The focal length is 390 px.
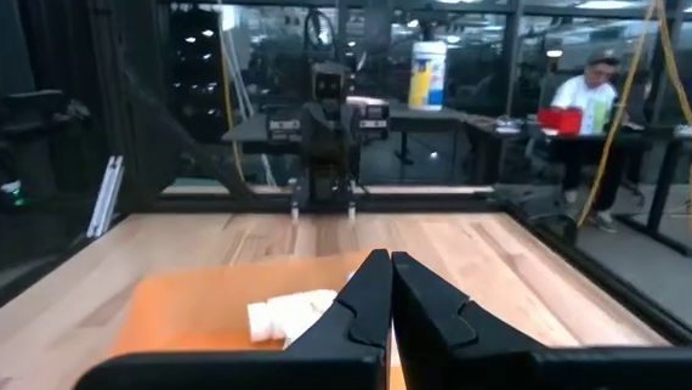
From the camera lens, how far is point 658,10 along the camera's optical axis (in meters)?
3.225

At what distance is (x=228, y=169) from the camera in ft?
2.429

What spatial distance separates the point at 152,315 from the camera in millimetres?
382

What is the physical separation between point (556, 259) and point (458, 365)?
1.998 feet

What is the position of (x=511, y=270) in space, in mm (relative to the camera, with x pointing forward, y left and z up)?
(550, -234, -106)

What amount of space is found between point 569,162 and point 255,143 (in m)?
2.732

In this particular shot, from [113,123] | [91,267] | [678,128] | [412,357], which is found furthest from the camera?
[678,128]

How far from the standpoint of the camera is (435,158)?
355.6 centimetres

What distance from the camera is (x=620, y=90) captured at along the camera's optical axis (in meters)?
2.826

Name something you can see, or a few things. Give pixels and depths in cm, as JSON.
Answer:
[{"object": "person", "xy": [591, 94], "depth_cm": 271.4}]

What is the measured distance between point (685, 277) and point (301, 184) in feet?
9.382

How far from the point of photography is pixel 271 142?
0.580 meters

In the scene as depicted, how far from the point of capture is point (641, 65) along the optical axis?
3235 mm

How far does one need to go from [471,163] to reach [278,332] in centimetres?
322.1

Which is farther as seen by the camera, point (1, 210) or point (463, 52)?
point (463, 52)

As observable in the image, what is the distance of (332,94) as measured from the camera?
0.585 m

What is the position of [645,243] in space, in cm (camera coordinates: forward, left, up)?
(294.7, -230.4, -37.4)

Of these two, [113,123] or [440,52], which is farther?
[440,52]
